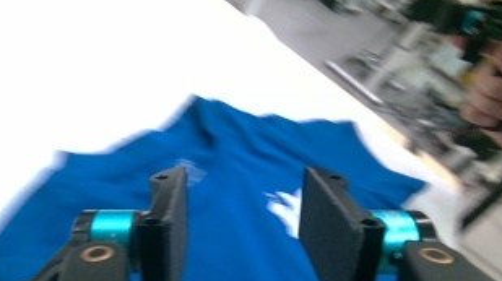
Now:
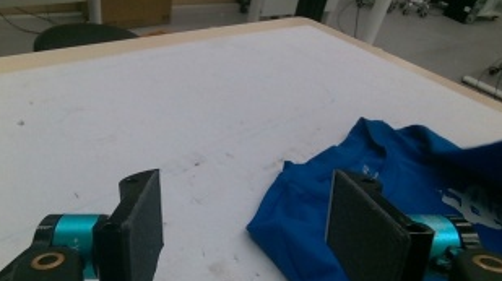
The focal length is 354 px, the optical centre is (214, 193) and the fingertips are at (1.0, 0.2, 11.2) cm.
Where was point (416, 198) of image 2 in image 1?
[242, 203]
